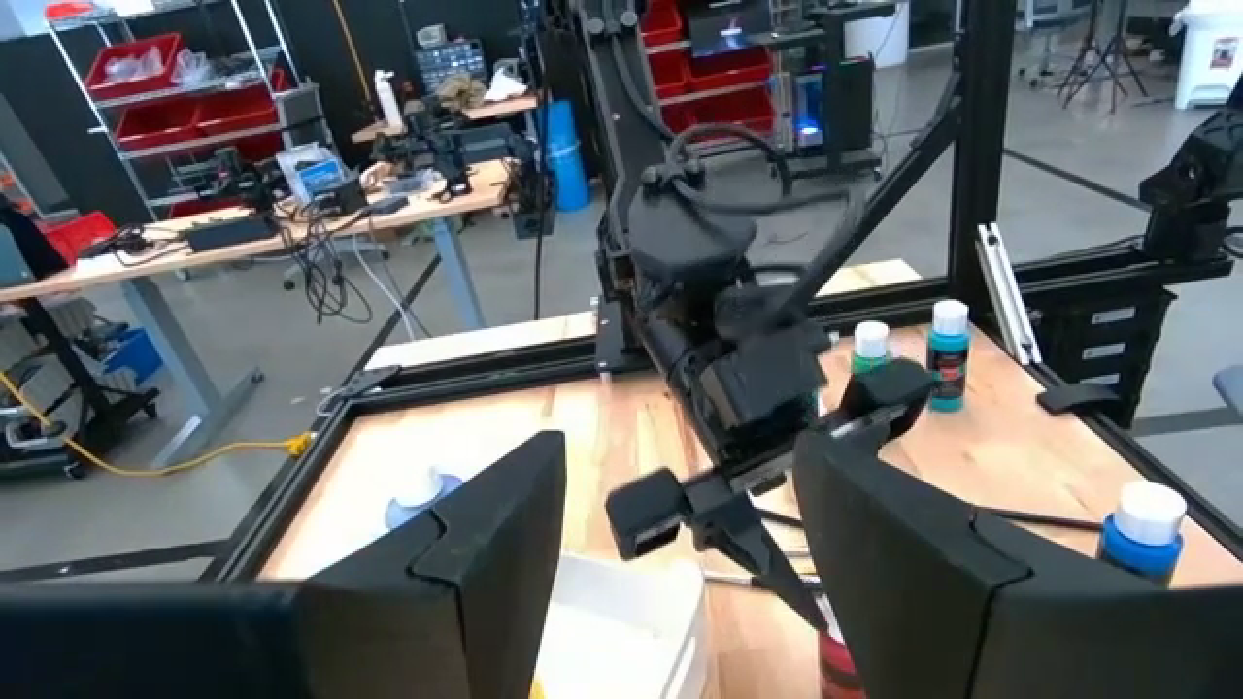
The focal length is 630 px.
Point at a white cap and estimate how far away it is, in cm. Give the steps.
Pixel: (1150, 513)
Edges: (1139, 542), (1159, 485)
Size in pixels = sqrt((1159 - 1139)^2 + (542 - 485)^2) = 60 px
Actual size ≈ 3.2 cm
Depth = focal length * actual size / size in pixels = 630 * 3.2 / 60 = 33.6 cm
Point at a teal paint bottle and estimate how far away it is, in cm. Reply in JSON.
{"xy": [952, 323], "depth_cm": 53.2}
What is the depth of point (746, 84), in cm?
397.5
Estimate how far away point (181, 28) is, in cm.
392.3
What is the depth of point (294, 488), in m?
0.62
